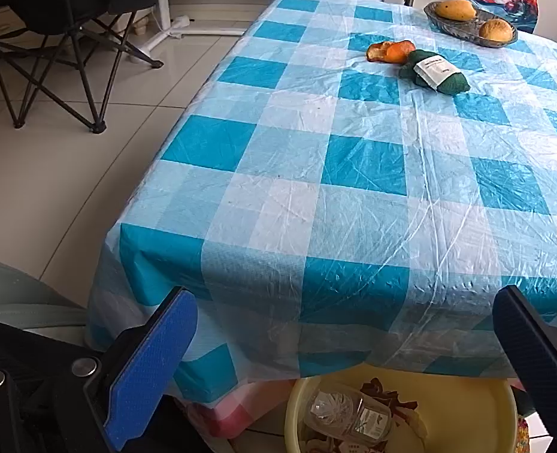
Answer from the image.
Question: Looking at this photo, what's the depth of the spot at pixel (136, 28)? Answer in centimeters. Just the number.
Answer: 144.2

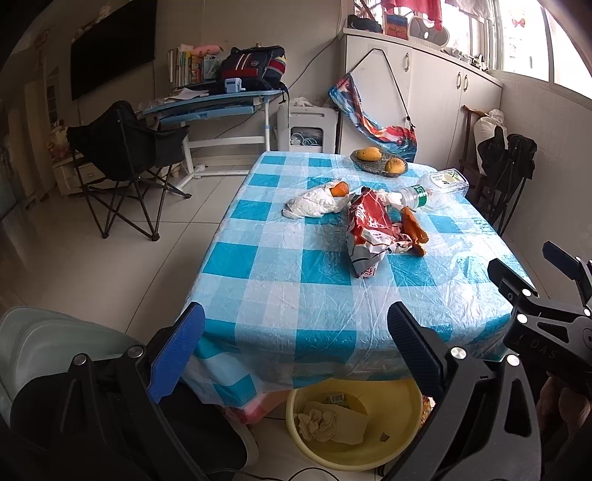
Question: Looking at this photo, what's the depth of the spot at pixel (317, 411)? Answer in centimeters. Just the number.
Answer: 40.3

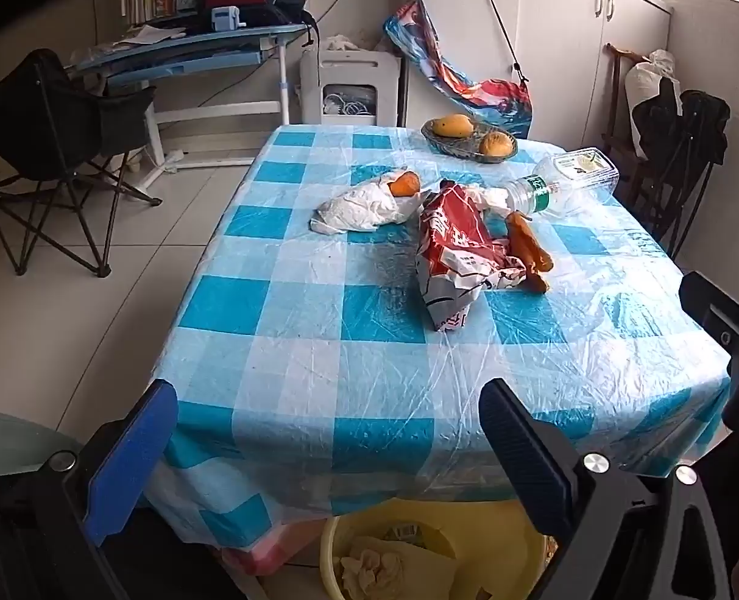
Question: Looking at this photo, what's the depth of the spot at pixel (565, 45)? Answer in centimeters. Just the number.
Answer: 105.6

